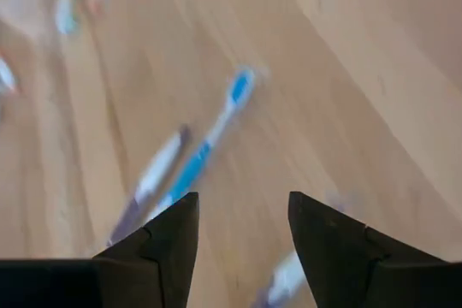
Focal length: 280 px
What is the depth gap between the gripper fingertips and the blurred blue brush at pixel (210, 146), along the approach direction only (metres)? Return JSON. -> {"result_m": 0.106}
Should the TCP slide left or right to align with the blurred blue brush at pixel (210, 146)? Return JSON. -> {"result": "left"}
